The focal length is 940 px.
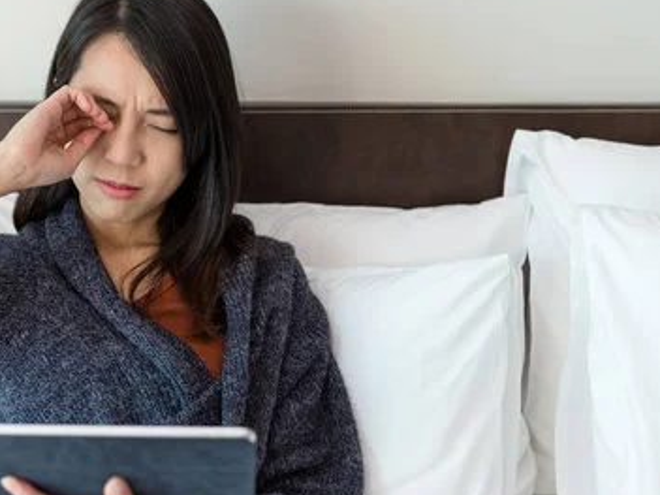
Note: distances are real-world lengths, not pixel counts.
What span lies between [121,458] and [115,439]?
40 millimetres

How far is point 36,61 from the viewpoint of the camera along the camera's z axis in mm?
1524

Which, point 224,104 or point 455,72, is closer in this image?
point 224,104

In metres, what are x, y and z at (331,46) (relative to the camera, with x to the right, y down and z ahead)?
(0.00, -0.33, 1.57)

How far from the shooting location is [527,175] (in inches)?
61.9

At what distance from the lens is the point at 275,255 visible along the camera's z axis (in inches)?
51.9

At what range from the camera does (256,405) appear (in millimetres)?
1172

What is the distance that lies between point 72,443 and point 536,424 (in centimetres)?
88

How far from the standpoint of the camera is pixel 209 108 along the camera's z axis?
1210 mm

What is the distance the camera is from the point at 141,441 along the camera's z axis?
0.80 m

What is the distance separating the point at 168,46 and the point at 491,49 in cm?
65

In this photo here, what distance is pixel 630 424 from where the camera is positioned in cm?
123

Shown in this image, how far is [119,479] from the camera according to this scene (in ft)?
2.82

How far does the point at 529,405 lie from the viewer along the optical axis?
4.91ft

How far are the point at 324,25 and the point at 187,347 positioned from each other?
0.64 meters

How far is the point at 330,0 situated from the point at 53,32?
46 centimetres

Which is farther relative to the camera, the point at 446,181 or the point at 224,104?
the point at 446,181

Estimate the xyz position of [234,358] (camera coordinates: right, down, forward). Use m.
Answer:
(-0.12, 0.14, 1.17)

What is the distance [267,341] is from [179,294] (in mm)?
150

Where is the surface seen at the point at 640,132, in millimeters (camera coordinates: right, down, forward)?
(520, -193, 1628)
